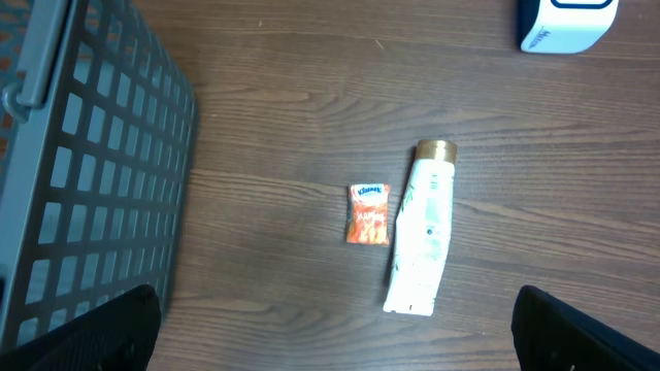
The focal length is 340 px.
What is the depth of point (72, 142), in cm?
22.0
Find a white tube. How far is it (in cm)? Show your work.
Location: (423, 233)
Endpoints: (410, 313), (436, 140)
Span in pixels = sqrt((436 - 410)^2 + (313 - 140)^2) = 175 px
Physical span: about 20.9 cm
Distance from the camera = focal length * physical span / span in pixels = 340 * 20.9 / 175 = 40.6 cm
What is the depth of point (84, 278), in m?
0.251
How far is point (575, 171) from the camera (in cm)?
43.0
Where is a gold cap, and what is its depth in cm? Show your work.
Location: (436, 149)
Endpoints: (416, 147), (456, 153)
Span in pixels = sqrt((456 - 416)^2 + (153 - 147)^2) = 40 px
Physical span: about 4.8 cm
Distance from the camera = focal length * physical span / span in pixels = 340 * 4.8 / 40 = 40.8 cm
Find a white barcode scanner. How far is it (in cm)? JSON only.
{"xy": [562, 25], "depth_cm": 39.9}
